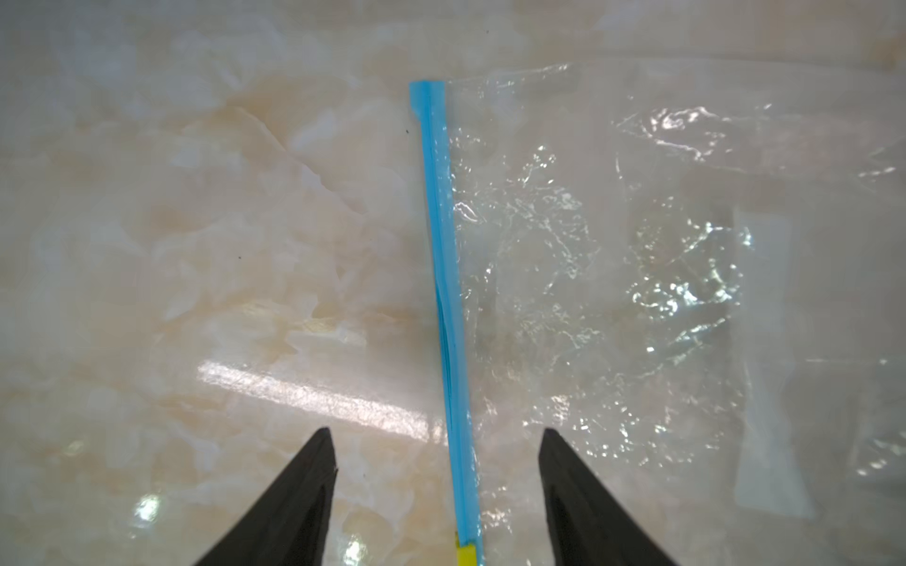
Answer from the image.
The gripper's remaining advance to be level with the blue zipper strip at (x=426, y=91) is ten centimetres.
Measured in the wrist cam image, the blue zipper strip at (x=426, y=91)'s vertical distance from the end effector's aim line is nine centimetres up.
